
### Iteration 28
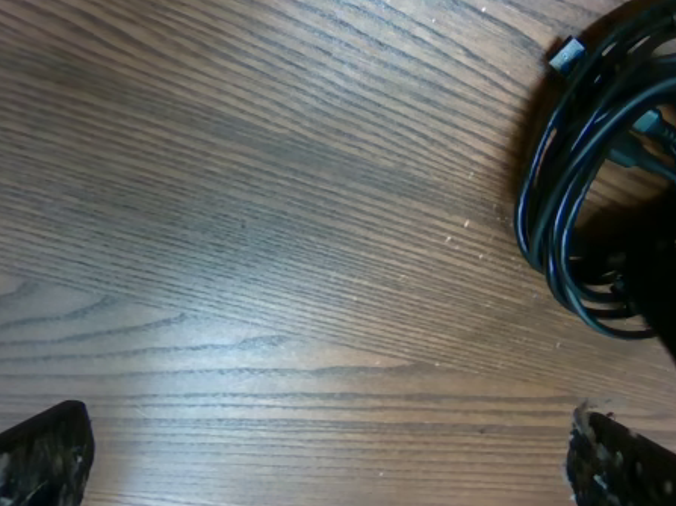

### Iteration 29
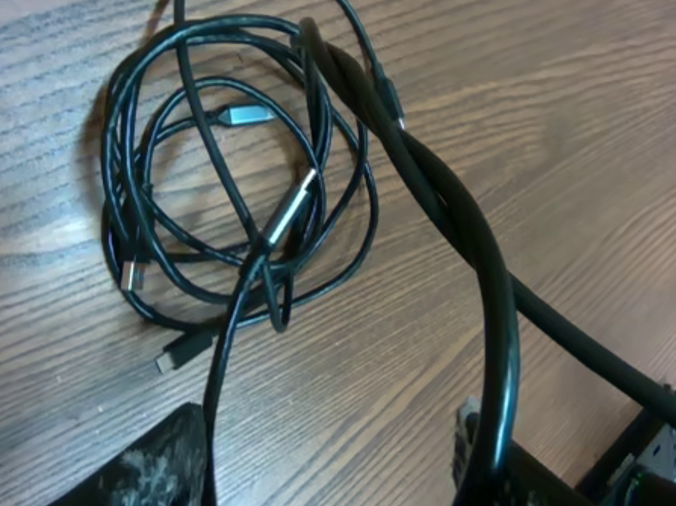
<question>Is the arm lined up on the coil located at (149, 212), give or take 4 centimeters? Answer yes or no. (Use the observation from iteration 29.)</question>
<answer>No</answer>
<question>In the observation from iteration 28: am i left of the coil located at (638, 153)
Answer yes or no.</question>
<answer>Yes</answer>
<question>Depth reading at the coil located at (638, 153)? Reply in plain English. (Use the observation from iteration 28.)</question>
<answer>Somewhere near 20.4 centimeters.</answer>
